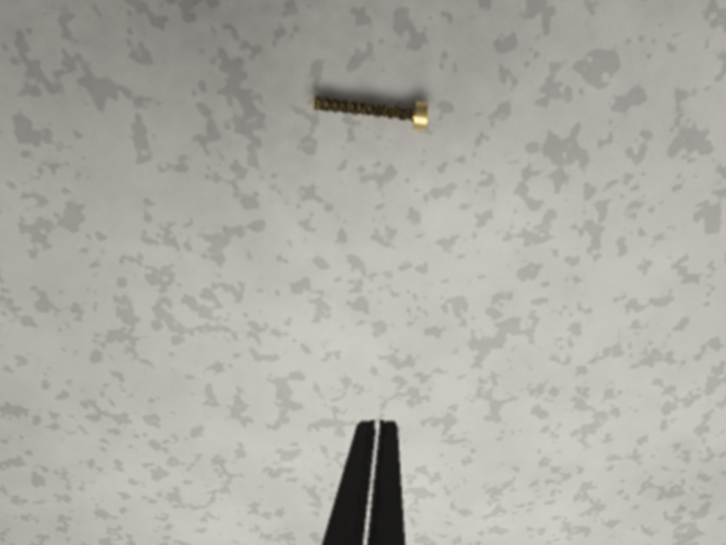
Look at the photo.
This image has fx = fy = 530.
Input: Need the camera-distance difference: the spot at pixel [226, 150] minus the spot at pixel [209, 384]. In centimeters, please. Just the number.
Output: -4.6
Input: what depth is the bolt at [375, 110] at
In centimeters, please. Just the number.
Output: 18.4
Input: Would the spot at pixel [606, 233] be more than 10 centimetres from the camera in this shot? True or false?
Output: true
